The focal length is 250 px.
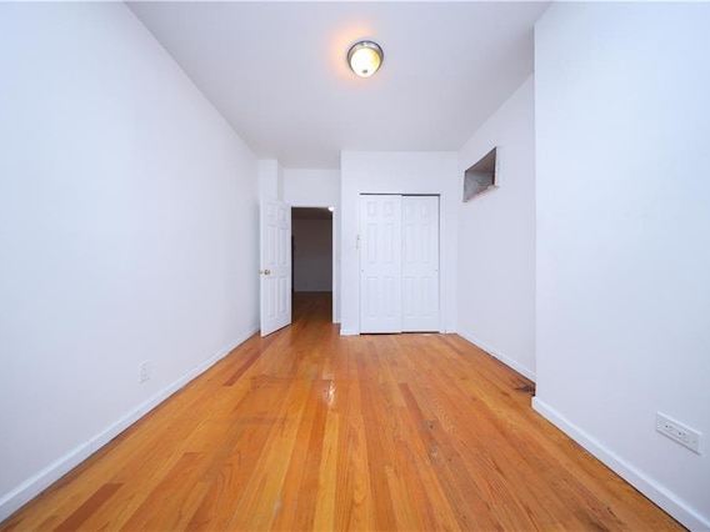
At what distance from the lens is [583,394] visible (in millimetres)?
1326

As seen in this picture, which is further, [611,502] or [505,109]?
[505,109]

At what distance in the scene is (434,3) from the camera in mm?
1487

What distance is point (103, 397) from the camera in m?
1.37

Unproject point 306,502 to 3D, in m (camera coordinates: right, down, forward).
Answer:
(-0.19, 0.94, 1.01)

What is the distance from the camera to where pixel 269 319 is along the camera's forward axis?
3.48m

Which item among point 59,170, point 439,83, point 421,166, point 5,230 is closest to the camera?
point 5,230

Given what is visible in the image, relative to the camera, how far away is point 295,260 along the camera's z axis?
864 cm

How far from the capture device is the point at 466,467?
1185mm

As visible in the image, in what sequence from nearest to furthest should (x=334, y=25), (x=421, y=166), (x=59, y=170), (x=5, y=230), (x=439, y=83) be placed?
1. (x=5, y=230)
2. (x=59, y=170)
3. (x=334, y=25)
4. (x=439, y=83)
5. (x=421, y=166)

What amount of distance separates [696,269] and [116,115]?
9.15 ft

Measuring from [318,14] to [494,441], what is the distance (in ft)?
8.87

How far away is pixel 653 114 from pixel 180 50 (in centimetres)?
277

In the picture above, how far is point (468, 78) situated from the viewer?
6.83 feet

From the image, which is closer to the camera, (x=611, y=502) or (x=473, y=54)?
(x=611, y=502)

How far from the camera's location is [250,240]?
137 inches

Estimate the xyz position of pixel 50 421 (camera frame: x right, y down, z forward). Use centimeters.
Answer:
(-134, 69, 113)

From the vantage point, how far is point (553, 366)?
152 cm

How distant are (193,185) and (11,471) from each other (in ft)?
6.27

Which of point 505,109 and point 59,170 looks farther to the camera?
point 505,109

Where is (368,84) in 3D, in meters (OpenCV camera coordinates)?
(0.12, -1.55, 2.16)

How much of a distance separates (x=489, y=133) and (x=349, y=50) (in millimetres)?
1696

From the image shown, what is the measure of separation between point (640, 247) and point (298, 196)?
3.96 meters
